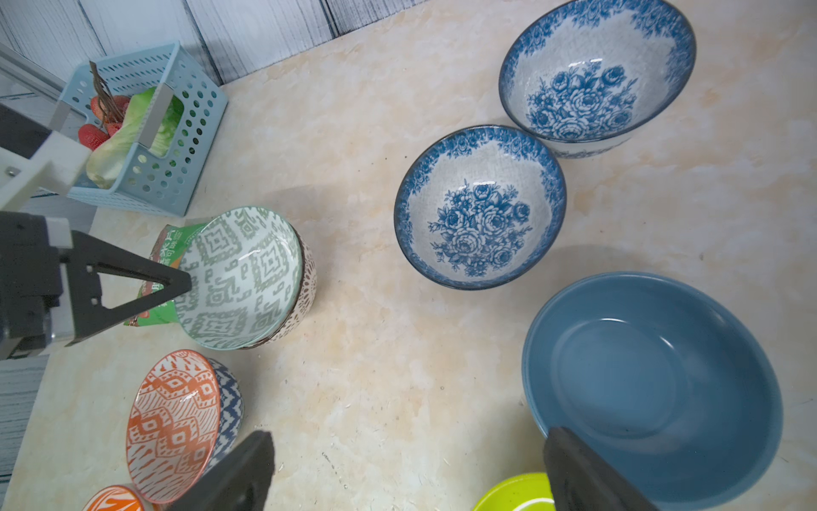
what correction lines the end effector up with the blue-white floral bowl at pixel column 481, row 194? horizontal and vertical
I need it in m. Right 0.066 m; up 0.027 m.
What lateral offset do the fingertips have to make up to be aligned with the plain blue bowl at pixel column 648, row 369, in m? Right 0.156 m.
find the forward offset of the blue-white floral bowl at pixel column 481, row 194 from the fingertips along the tool axis
I need it in m. 0.195 m.
Teleop check — nudging the hand 0.2 m forward, would it still be short of the plain blue bowl at pixel column 648, row 369? No.
